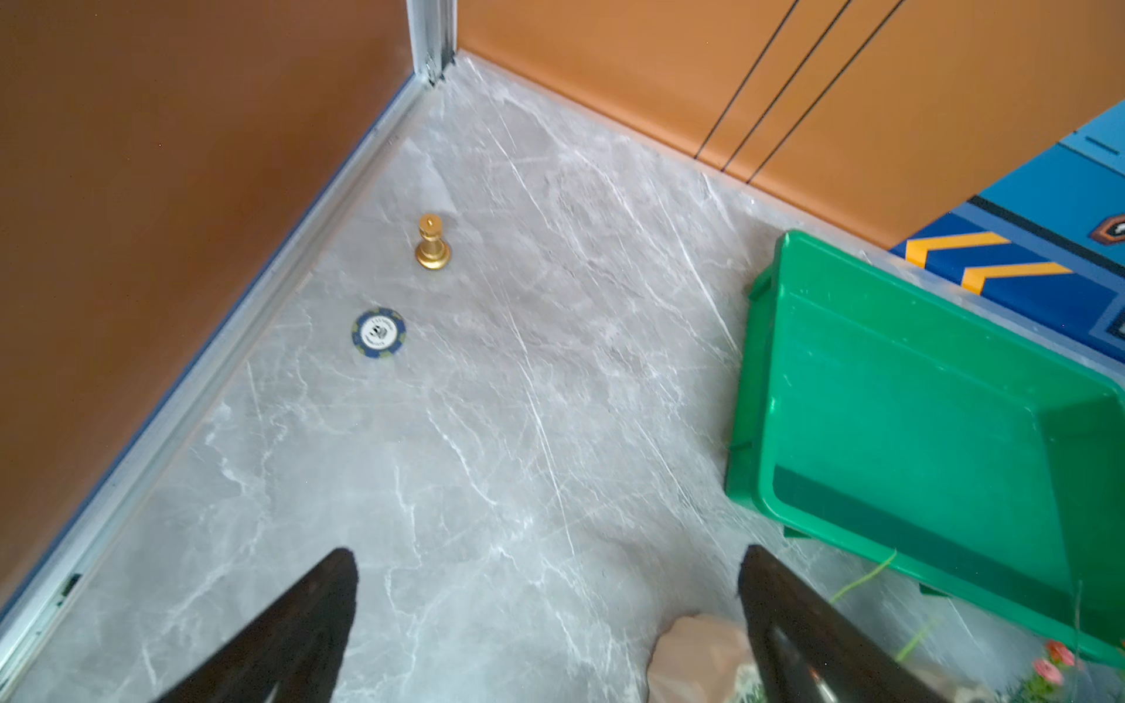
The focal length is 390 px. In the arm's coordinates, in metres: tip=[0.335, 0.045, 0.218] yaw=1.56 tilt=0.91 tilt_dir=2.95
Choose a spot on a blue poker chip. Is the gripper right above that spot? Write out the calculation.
Blue poker chip: at (378, 333)
Where the gripper would land: (486, 546)
Offset right in the image ≈ -0.095 m
Offset up in the image ≈ 0.145 m
Image right, in the arm's axes = (cos(yaw), sin(yaw)) = (cos(1.56), sin(1.56)) = (0.011, 1.000)
Image up, in the arm's axes = (-sin(yaw), cos(yaw)) = (-1.000, 0.011)
Move = offset right * image right + offset up * image up = -0.095 * (0.011, 1.000) + 0.145 * (-1.000, 0.011) = (-0.146, -0.093) m
Goal = tip + move = (0.335, 0.045) + (-0.146, -0.093) = (0.189, -0.048) m
Distance to move = sqrt((-0.146)^2 + (-0.093)^2) = 0.173 m
Lined up (within 0.02 m)? 0.173 >= 0.02, so no
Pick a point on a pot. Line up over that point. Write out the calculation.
Pot: at (701, 658)
Where the gripper would land: (486, 546)
Offset right in the image ≈ 0.128 m
Offset up in the image ≈ -0.057 m
Image right, in the arm's axes = (cos(yaw), sin(yaw)) = (cos(1.56), sin(1.56)) = (0.011, 1.000)
Image up, in the arm's axes = (-sin(yaw), cos(yaw)) = (-1.000, 0.011)
Move = offset right * image right + offset up * image up = 0.128 * (0.011, 1.000) + (-0.057) * (-1.000, 0.011) = (0.058, 0.127) m
Goal = tip + move = (0.335, 0.045) + (0.058, 0.127) = (0.393, 0.172) m
Distance to move = sqrt(0.058^2 + 0.127^2) = 0.140 m
Lined up before the move (within 0.02 m)? 0.140 >= 0.02, so no
